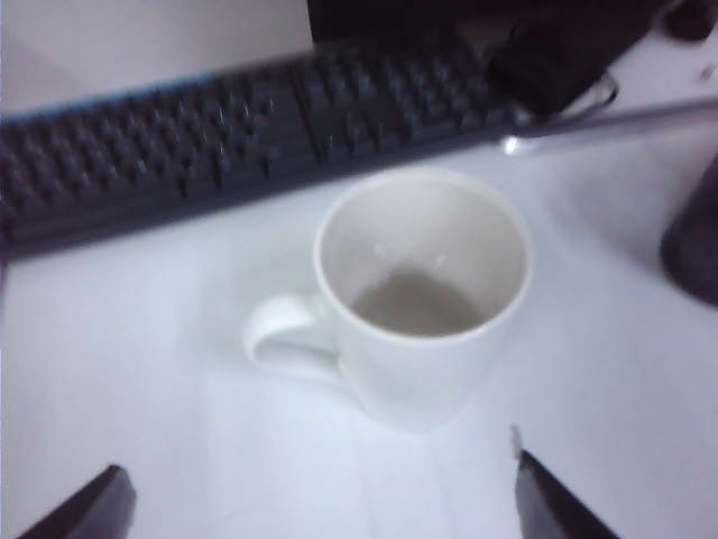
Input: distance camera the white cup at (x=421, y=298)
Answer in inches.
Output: 11.2 inches
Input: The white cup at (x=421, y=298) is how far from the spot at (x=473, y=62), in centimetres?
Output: 22.6 centimetres
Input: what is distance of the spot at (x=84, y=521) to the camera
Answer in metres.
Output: 0.080 metres
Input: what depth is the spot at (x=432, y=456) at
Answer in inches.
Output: 10.7 inches
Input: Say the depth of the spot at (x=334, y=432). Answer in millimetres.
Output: 281 millimetres
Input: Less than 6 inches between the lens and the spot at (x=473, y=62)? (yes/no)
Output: No
